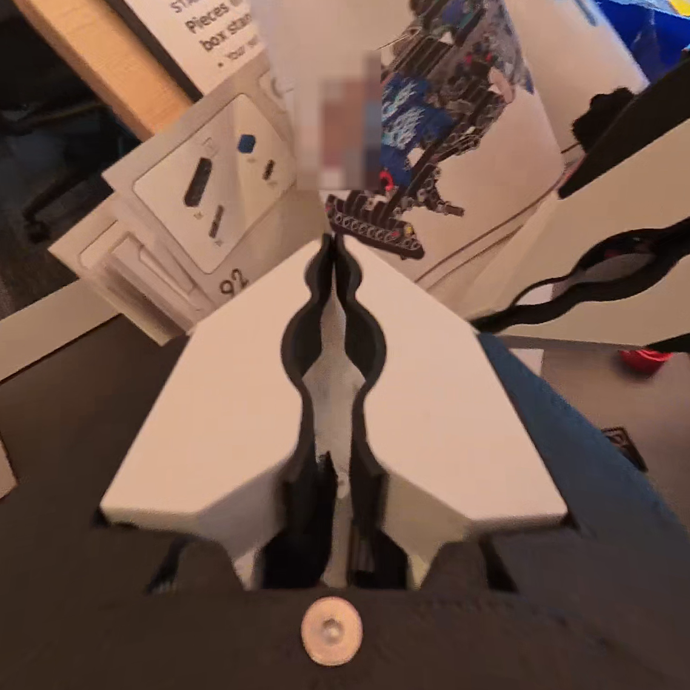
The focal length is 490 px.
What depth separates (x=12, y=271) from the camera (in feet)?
4.618

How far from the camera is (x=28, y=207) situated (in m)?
1.413

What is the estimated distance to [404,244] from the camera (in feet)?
0.589

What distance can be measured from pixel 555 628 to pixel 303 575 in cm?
28.9

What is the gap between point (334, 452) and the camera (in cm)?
18.4

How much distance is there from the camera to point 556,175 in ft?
0.695

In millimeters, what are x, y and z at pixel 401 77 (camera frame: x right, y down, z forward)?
(20, -96, 164)

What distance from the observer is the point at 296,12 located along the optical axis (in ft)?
0.451

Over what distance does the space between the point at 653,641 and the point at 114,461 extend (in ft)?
0.228

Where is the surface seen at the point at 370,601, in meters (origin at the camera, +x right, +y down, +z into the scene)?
(0.002, 0.026, 0.055)

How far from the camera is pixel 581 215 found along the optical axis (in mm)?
153

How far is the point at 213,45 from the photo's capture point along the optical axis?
150 mm

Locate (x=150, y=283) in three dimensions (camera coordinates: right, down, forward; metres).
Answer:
(-0.055, -0.018, 0.134)

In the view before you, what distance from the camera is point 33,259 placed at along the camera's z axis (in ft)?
4.693
